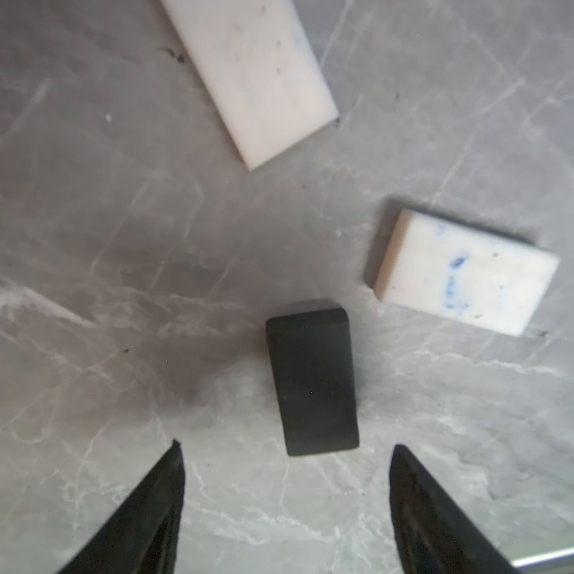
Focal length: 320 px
Work out how far the gripper fingertips are from the black eraser. [inches] Digits only. -> 0.9
